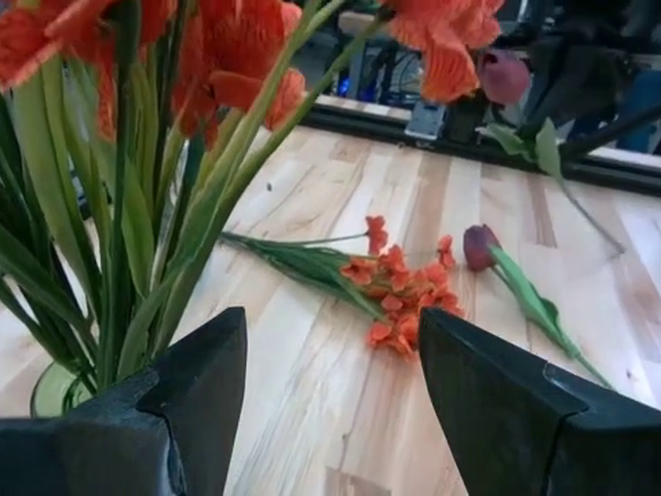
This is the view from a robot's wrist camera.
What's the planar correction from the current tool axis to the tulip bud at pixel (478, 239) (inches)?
right 6.9; down 3.3
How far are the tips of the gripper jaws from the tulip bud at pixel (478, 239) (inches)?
14.9
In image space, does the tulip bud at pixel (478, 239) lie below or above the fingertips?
above
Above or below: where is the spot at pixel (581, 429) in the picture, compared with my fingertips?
below
